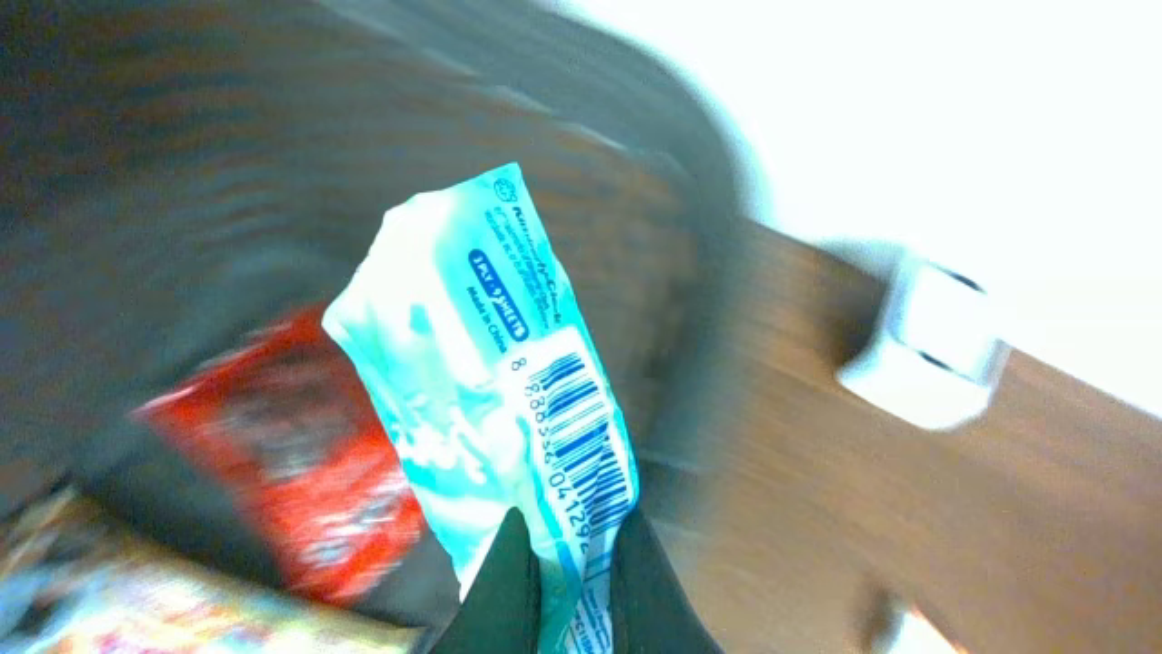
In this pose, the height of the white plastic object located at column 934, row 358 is 9 centimeters.
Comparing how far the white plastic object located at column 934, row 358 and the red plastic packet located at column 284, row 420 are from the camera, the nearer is the red plastic packet.
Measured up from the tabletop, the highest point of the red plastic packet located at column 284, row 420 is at 3 centimeters.
